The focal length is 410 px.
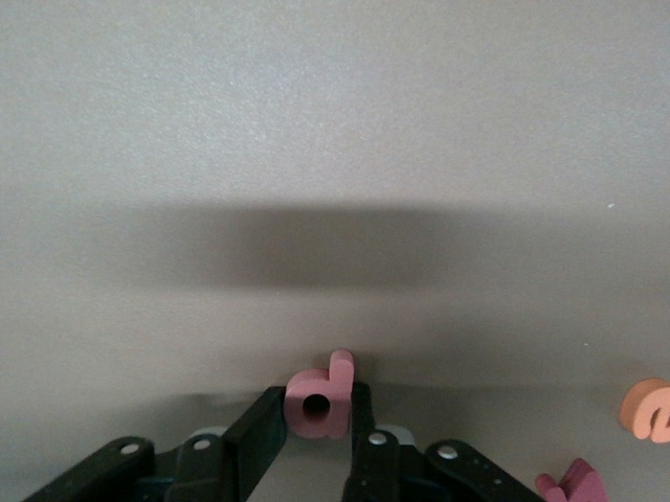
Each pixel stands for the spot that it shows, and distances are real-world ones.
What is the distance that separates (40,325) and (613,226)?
0.21 m

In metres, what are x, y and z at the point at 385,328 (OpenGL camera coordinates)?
(0.018, -0.028, -0.152)

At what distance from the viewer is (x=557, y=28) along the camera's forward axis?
137 millimetres

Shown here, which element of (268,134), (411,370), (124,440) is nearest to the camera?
(124,440)

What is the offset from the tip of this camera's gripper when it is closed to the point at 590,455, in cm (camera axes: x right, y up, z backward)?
(11.8, -2.3, -0.7)

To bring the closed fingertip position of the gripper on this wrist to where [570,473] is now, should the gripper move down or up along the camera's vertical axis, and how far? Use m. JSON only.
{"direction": "down", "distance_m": 0.030}

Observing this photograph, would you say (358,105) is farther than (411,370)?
No

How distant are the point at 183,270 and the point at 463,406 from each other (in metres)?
0.12

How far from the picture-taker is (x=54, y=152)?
0.13 metres

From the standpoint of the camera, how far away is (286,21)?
12.9 cm

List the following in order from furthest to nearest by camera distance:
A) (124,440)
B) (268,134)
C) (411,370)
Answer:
(411,370) > (268,134) > (124,440)

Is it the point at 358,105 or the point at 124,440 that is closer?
the point at 124,440

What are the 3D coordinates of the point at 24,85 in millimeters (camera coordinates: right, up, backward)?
(-98, 53, -126)

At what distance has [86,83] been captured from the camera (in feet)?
0.42

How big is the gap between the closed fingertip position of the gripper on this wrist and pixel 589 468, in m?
0.12

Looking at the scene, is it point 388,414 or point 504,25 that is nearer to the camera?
point 504,25

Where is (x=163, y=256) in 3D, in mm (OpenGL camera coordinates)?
(-60, 0, -140)

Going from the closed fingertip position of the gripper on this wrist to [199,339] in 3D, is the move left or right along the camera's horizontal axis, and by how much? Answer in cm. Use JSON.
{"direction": "left", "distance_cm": 4.0}

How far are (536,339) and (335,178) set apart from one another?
101 millimetres

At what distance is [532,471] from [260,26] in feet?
0.66

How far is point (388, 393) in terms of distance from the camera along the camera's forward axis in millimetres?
157

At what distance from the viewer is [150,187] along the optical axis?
135mm

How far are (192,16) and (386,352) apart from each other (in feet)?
0.43

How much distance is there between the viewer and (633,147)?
14.7 cm

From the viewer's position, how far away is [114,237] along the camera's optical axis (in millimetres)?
137

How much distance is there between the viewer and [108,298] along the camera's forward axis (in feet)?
0.46
